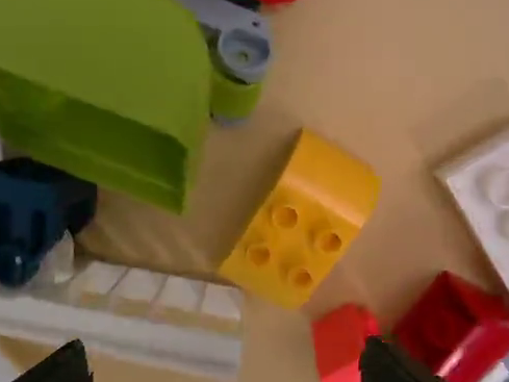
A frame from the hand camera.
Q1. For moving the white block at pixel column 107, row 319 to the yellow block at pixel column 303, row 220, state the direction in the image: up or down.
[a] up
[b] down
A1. a

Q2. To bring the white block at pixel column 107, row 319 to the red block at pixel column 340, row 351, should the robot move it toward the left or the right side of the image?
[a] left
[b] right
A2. b

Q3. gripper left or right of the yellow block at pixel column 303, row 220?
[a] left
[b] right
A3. a

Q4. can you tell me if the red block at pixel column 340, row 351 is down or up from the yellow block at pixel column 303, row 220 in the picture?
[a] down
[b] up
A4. a

